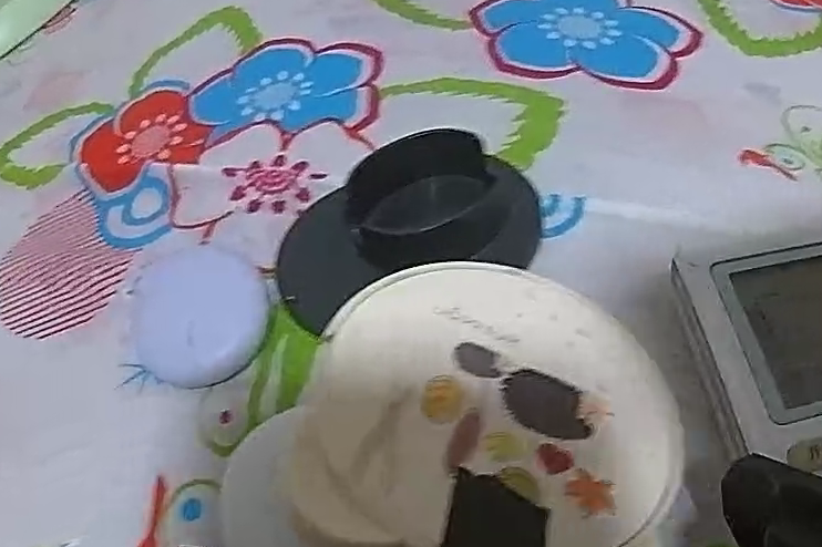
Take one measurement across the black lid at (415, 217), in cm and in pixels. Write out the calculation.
True size ≈ 7.1 cm
Edge pixels: (276, 263), (529, 181)
Size in pixels = √((529 − 276)² + (263 − 181)²) = 266 px
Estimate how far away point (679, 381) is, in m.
0.149
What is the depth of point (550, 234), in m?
0.174
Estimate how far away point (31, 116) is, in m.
0.242
